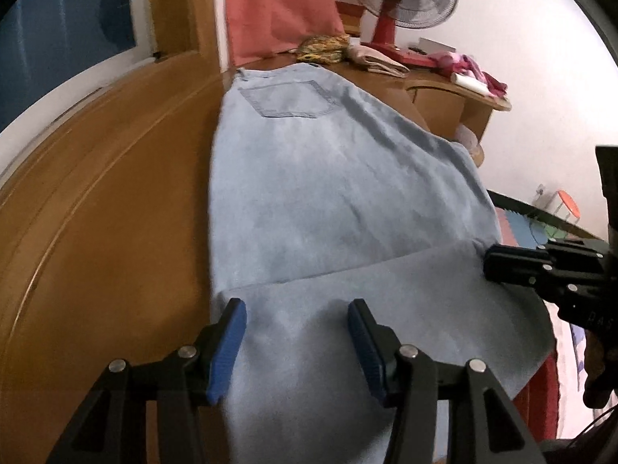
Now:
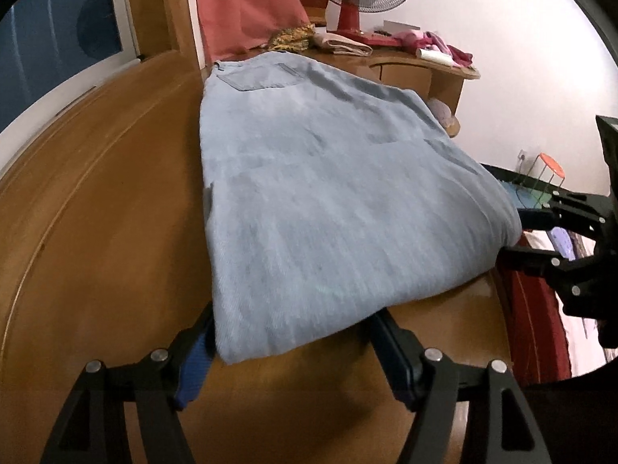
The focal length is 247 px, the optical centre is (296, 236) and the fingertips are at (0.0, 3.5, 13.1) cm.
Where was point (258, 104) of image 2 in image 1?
[284, 141]
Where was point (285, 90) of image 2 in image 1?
[317, 123]
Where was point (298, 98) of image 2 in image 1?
[332, 138]
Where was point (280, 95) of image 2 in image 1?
[311, 131]
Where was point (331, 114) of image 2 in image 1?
[371, 172]
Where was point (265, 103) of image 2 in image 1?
[292, 141]
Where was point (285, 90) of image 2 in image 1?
[317, 122]
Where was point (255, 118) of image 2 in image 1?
[279, 165]
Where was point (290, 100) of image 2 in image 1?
[323, 139]
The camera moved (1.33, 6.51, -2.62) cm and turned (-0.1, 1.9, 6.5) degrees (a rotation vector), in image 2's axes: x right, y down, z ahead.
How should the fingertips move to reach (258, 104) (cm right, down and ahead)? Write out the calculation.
Match in image 1: (284, 141)
Lens distortion: too large to triangulate
Depth ≈ 23.6 cm
Right of the camera ≈ -4.1 cm
Down from the camera ≈ -14.2 cm
From the fingertips = (right, down, depth) - fingertips = (-4.1, -14.2, 23.6) - (0.0, 3.5, 13.1) = (-4.1, -17.7, 10.5) cm
If I closed now, would that point be between the fingertips? no
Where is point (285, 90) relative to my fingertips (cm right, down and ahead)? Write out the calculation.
Match in image 1: (317, 123)
Lens distortion: too large to triangulate
Depth ≈ 26.1 cm
Right of the camera ≈ -1.3 cm
Down from the camera ≈ -17.7 cm
From the fingertips = (right, down, depth) - fingertips = (-1.3, -17.7, 26.1) - (0.0, 3.5, 13.1) = (-1.3, -21.2, 13.0) cm
If I closed now, would that point be between the fingertips? no
